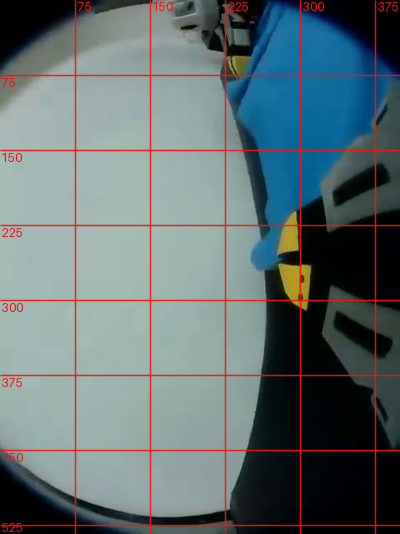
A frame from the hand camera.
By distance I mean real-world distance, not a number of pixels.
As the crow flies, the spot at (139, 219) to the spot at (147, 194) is three centimetres.
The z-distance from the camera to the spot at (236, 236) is nineteen centimetres.
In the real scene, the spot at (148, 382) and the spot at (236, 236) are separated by nineteen centimetres, point to point.
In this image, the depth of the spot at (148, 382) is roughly fifteen centimetres.
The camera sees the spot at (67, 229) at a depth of fifteen centimetres.
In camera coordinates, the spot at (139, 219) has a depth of seventeen centimetres.
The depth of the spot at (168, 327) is sixteen centimetres.
